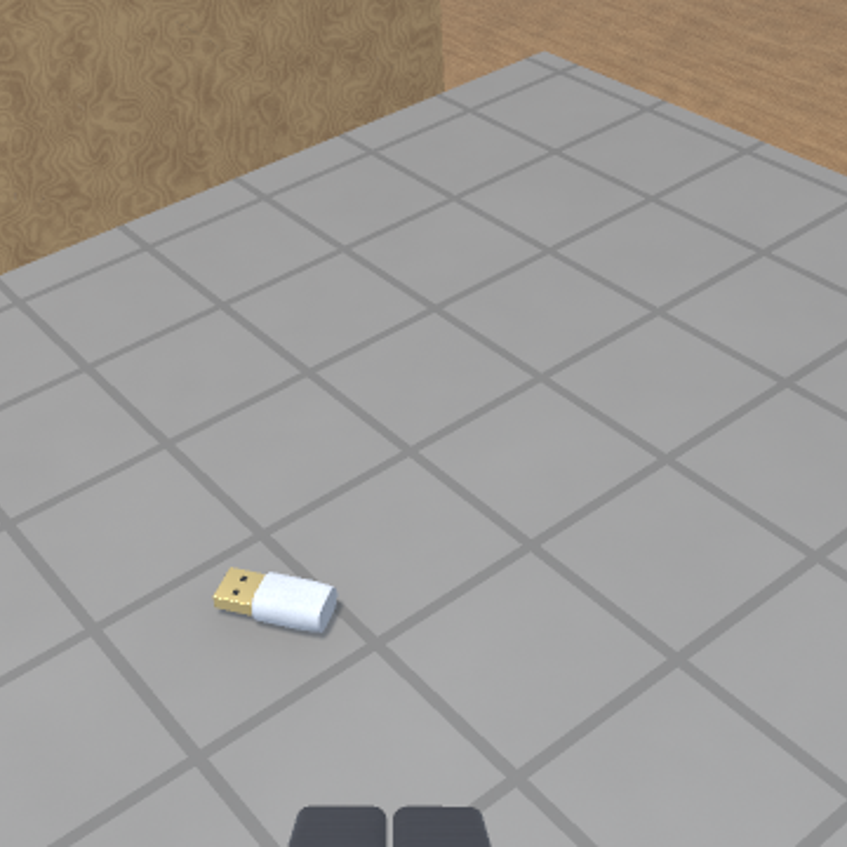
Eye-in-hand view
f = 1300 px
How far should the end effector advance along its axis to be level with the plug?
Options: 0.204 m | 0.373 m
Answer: 0.204 m
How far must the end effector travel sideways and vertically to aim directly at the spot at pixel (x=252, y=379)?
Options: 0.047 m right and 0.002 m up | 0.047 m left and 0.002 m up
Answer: 0.047 m left and 0.002 m up
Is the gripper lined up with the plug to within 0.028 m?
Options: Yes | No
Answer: No
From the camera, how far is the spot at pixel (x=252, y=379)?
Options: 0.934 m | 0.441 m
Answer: 0.441 m
